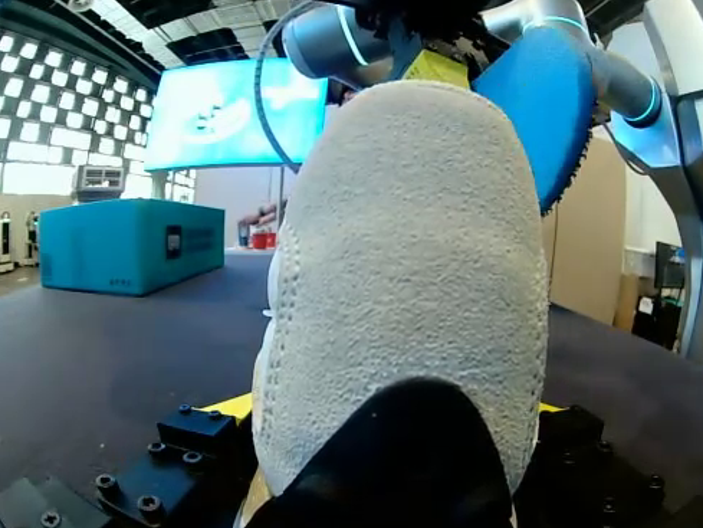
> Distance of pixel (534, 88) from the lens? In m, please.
0.064 metres.
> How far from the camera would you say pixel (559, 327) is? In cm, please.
29.3 centimetres.
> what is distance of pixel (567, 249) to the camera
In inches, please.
81.1 inches.
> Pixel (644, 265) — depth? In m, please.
1.749 metres.
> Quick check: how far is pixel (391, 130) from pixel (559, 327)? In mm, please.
351 millimetres.
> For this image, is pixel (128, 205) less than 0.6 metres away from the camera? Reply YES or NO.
YES.
